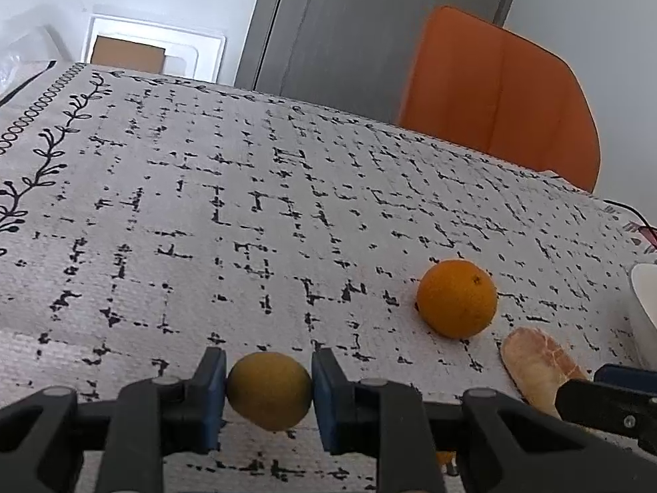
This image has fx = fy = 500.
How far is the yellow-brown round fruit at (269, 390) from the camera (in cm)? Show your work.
Real span ~ 2.1 cm
Edges: (251, 421), (290, 357)
Span in the image = sqrt((290 - 251)**2 + (421 - 357)**2) = 75 px
Distance = focal length * real span / span in the image = 500 * 2.1 / 75 = 14.0 cm
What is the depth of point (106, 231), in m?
0.231
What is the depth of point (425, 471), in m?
0.068
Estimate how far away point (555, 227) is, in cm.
41.6
